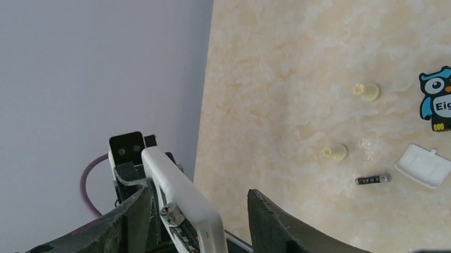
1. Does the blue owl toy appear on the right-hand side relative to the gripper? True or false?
True
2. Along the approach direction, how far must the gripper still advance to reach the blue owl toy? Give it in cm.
14.8 centimeters
